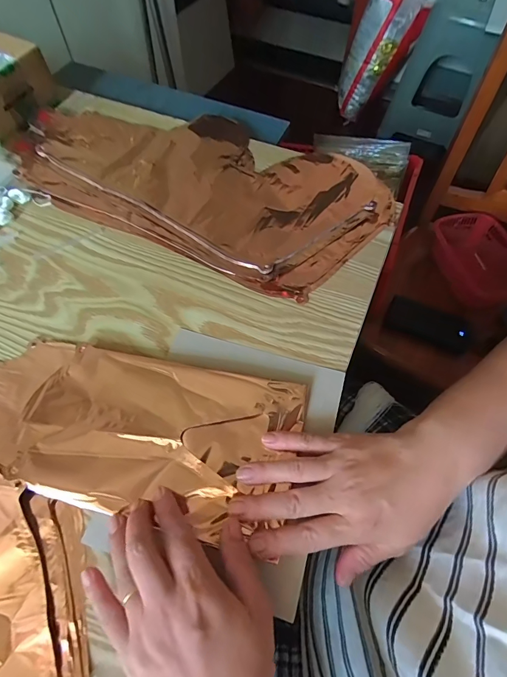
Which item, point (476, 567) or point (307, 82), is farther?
point (307, 82)

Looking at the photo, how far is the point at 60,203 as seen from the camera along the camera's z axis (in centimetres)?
45.0

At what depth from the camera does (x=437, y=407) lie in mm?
292

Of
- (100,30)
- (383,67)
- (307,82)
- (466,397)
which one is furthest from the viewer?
(307,82)

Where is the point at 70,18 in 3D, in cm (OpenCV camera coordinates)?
(-47.8, -83.2, 96.2)

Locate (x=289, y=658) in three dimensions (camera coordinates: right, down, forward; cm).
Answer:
(3.8, 33.8, 39.0)

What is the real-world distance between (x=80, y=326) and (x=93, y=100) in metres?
0.40

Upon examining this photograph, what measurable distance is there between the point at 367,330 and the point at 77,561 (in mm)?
607

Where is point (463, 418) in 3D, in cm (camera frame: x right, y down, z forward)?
(15.6, 5.9, 27.5)

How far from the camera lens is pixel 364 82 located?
1.78 m

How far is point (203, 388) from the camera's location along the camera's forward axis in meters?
0.32

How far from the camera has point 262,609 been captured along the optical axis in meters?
0.23

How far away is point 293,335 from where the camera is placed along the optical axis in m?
0.36

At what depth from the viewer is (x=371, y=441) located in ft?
0.93

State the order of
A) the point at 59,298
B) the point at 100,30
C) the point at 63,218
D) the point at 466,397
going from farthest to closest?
1. the point at 100,30
2. the point at 63,218
3. the point at 59,298
4. the point at 466,397

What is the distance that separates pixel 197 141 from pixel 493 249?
74.0 cm

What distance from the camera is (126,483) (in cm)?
29.4

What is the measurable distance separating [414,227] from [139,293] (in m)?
0.79

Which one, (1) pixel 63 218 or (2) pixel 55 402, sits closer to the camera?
(2) pixel 55 402

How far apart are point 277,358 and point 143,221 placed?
233 mm

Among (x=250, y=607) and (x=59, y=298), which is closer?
(x=250, y=607)

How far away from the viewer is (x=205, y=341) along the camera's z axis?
0.36 m

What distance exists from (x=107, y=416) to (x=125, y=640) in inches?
6.09
